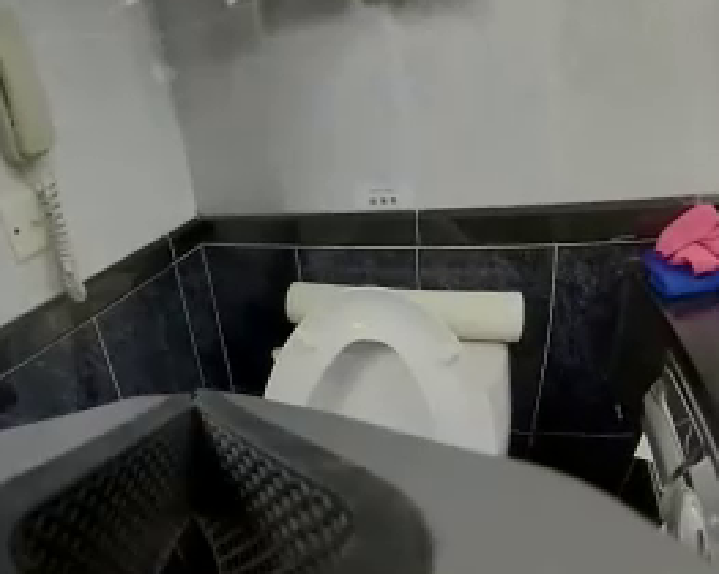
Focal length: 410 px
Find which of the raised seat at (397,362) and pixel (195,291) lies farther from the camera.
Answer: pixel (195,291)
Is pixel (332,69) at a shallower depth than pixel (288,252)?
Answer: yes
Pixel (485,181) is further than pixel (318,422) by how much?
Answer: 59.0 cm
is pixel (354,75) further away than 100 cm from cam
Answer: no
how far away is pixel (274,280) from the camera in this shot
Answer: 88.0 cm
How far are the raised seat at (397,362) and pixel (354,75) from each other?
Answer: 45.3 cm
